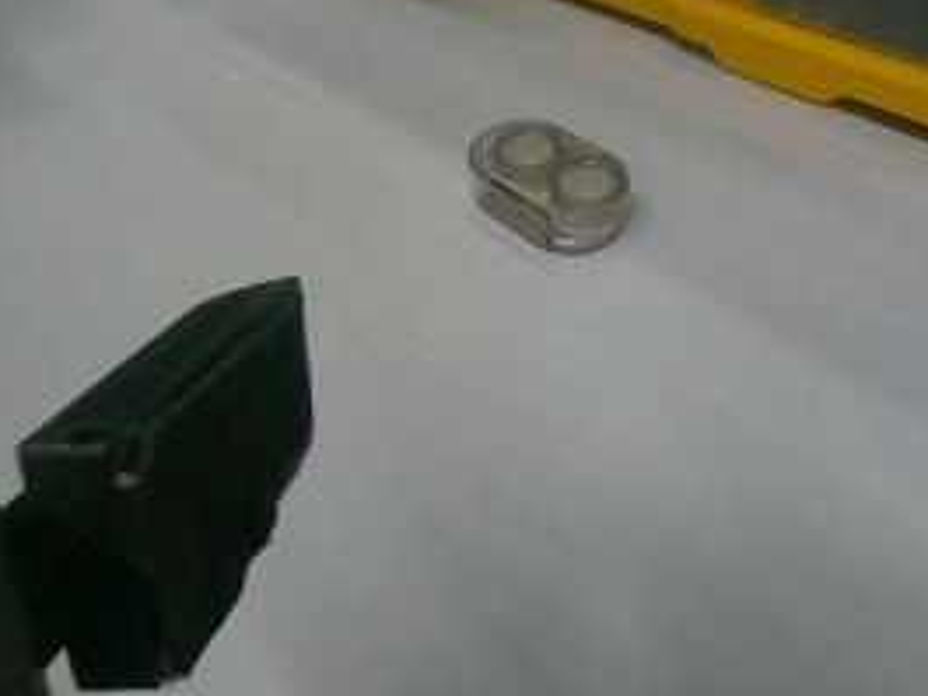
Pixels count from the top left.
max dimension of the case: 6 cm.
